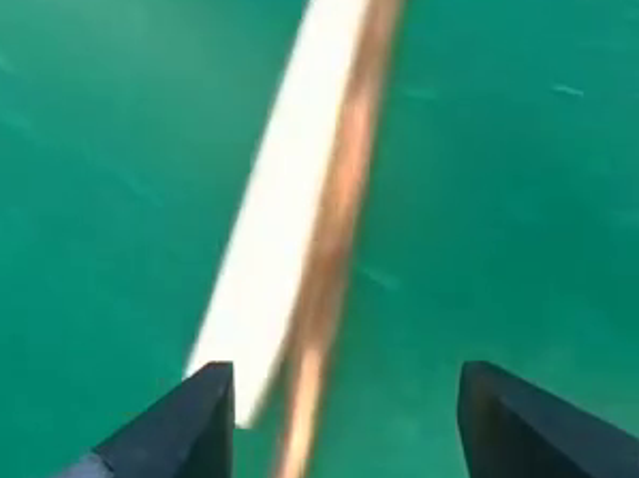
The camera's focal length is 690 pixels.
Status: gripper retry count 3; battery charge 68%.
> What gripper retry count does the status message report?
3 retries
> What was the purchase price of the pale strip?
The photo cannot show that.
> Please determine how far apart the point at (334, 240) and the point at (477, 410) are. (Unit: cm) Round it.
8
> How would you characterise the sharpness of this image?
The image is noticeably blurred, with little fine detail visible.
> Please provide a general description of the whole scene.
A long, pale, flat strip and a narrow copper-brown length lie side by side on a green surface. Two dark gripper fingers are visible at the lower edge of the view. The surface bears a few faint, light marks.
